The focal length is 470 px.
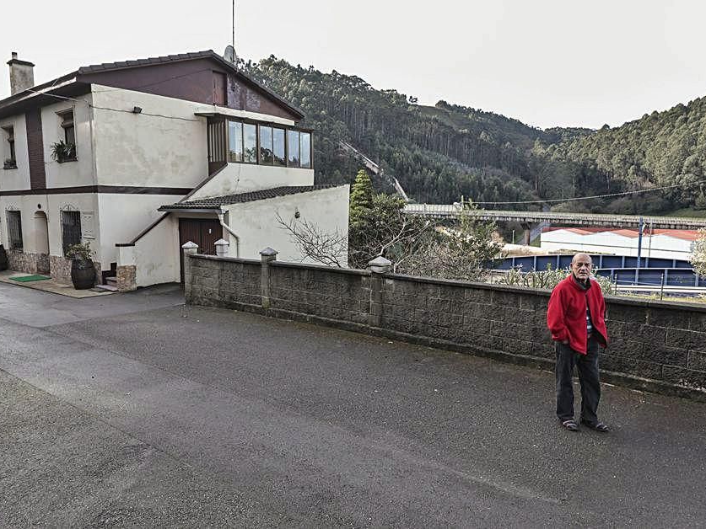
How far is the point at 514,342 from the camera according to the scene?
20.9 feet

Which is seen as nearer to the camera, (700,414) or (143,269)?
(700,414)

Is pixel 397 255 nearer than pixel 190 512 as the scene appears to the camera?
No

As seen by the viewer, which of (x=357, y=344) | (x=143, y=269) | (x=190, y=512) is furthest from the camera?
(x=143, y=269)

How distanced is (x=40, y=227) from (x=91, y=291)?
5.20 meters

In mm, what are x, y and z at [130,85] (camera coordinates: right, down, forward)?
(-6276, -5053, 13393)

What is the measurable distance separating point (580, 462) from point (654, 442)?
0.90m

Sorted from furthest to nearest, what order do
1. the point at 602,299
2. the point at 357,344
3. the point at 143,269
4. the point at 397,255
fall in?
the point at 397,255
the point at 143,269
the point at 357,344
the point at 602,299

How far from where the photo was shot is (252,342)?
7.79 m

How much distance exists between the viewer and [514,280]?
1556 cm

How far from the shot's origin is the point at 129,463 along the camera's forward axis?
3958 millimetres

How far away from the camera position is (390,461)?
158 inches

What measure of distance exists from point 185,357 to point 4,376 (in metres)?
2.25

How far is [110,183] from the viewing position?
13.2 m

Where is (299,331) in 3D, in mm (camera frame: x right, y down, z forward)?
(-948, 1179, 8346)

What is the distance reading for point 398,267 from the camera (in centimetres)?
1280

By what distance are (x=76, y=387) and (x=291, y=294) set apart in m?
3.99

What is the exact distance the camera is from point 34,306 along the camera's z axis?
11271mm

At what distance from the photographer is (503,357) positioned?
647 cm

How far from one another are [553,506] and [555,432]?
1225 mm

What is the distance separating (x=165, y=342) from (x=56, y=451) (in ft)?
12.4

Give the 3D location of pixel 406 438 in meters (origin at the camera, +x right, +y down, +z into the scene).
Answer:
(0.50, 1.62, 4.42)

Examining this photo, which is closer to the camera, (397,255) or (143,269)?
(143,269)
